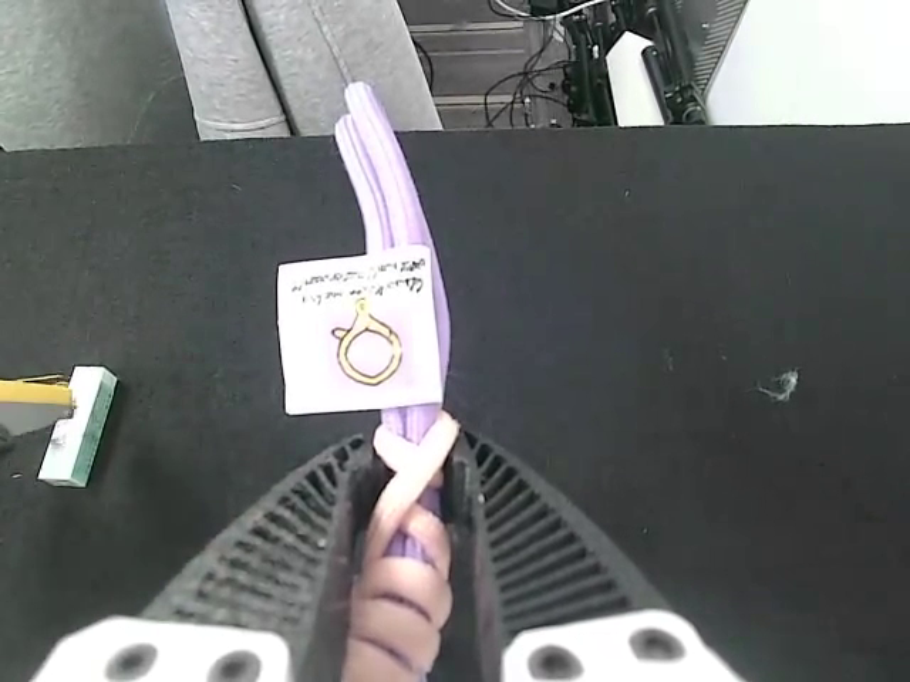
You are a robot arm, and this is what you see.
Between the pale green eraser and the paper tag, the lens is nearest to the paper tag.
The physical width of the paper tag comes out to three centimetres.
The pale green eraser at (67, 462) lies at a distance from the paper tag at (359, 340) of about twenty-seven centimetres.
